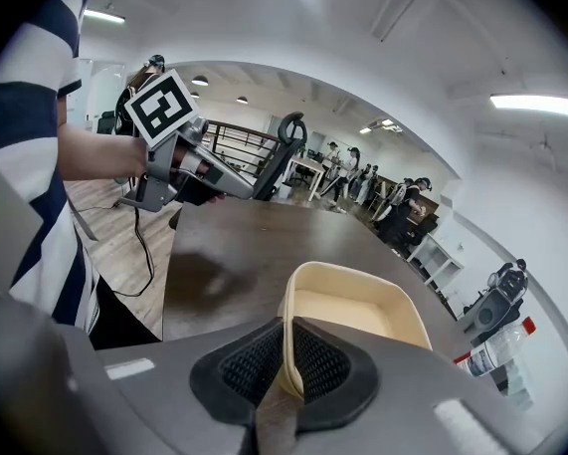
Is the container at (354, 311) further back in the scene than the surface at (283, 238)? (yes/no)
no
